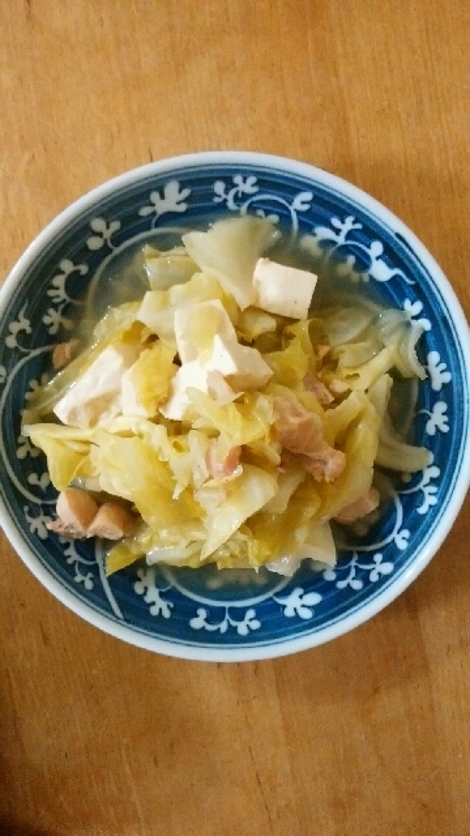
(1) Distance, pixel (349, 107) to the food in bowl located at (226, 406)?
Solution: 130mm
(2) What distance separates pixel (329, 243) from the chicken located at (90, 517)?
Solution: 138mm
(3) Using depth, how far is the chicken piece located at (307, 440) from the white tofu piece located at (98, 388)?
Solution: 83mm
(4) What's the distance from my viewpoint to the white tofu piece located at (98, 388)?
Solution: 406mm
